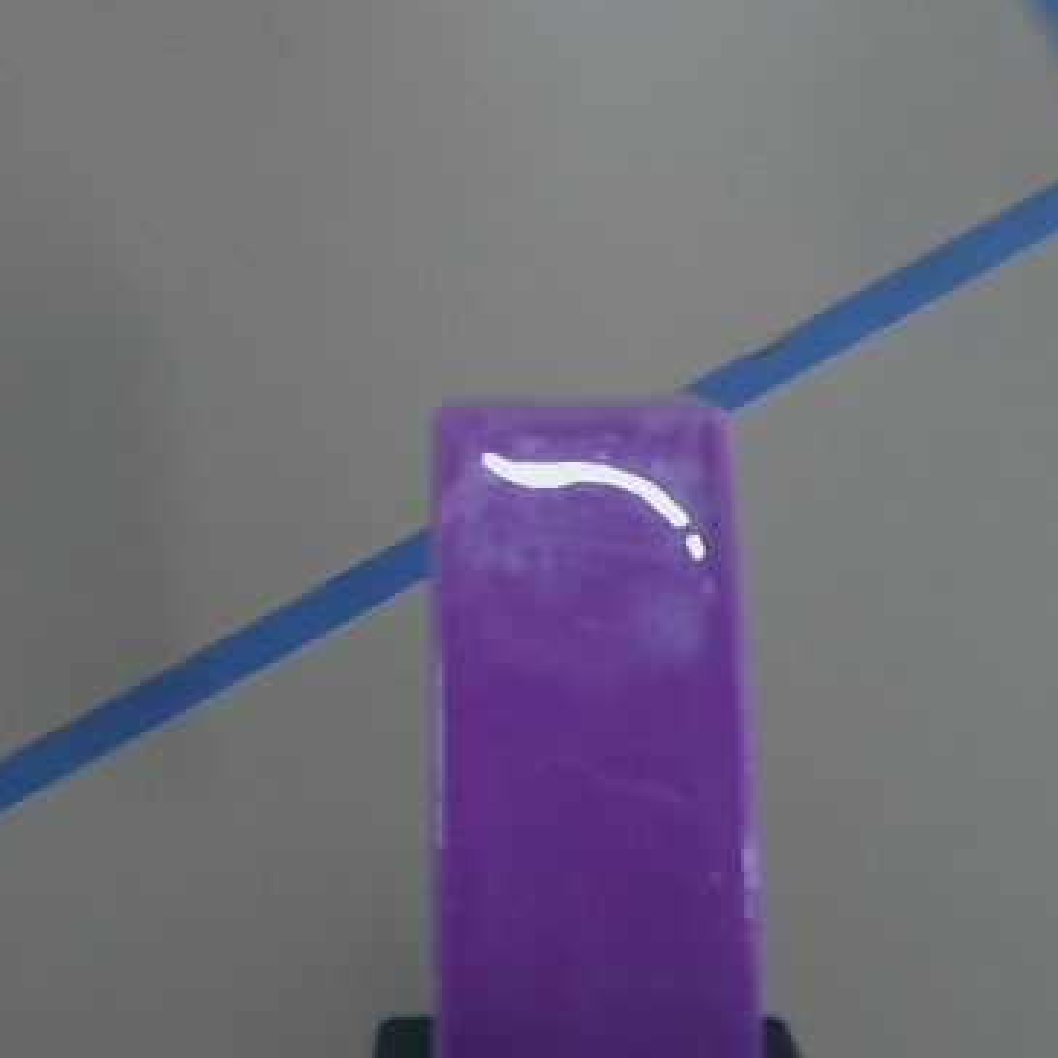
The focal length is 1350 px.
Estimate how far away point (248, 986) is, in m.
0.292
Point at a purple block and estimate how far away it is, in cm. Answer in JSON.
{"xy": [594, 789], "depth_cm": 13.6}
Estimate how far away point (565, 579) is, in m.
0.140
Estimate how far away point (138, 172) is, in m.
0.312
